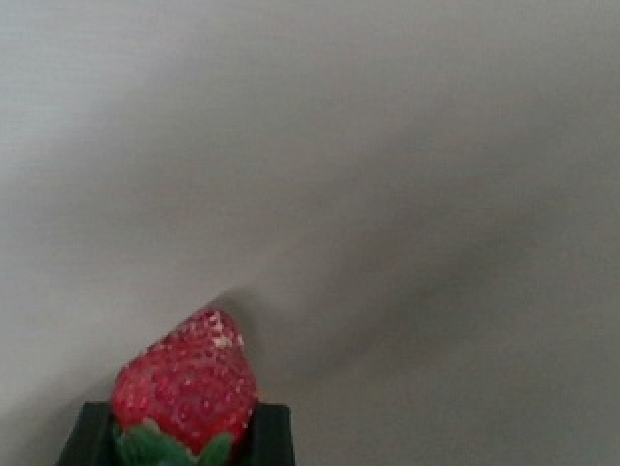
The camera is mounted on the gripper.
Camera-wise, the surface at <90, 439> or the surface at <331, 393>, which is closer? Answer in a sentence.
It looks like the surface at <90, 439> is nearer.
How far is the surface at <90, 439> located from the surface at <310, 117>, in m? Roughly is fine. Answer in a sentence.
That's roughly 0.09 meters.
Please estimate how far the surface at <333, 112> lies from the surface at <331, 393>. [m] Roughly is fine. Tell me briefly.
Looks like 0.07 meters.
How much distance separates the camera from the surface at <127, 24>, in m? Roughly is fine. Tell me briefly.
0.17 meters, roughly.
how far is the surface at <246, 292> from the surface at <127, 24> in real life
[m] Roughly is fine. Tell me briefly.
Roughly 0.07 meters in a straight line.
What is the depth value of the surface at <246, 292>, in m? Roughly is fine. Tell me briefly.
0.18 meters.
